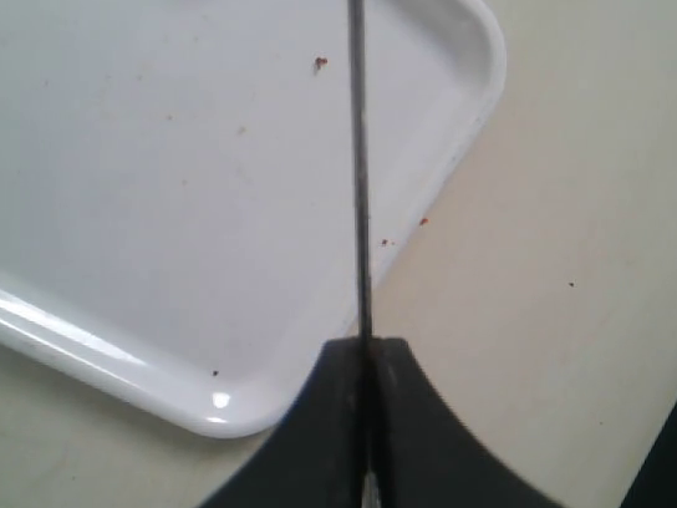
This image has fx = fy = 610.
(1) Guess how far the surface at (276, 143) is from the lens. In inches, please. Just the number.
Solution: 8.9
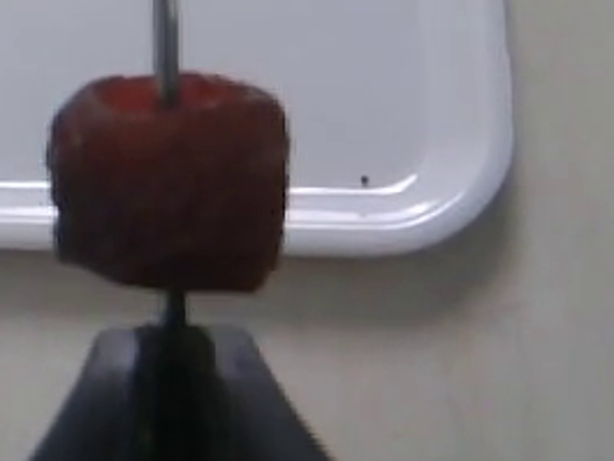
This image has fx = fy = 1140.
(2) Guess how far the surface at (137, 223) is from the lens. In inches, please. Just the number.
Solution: 3.8
